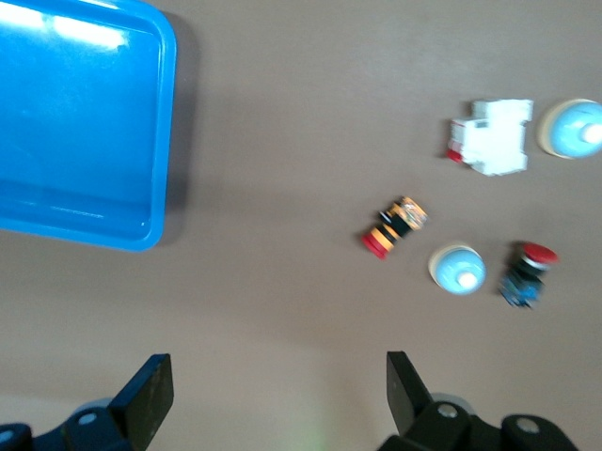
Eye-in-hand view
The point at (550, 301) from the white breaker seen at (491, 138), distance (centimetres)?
26.8

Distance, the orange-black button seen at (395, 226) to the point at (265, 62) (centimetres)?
23.2

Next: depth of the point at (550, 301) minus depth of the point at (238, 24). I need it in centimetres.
12.6

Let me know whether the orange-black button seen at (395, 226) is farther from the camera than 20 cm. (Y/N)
Y

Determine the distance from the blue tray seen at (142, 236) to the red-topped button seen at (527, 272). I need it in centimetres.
47.4

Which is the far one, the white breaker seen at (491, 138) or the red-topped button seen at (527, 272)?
red-topped button

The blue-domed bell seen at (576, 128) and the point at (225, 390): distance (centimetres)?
56.5

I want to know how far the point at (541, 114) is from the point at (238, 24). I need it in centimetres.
34.6

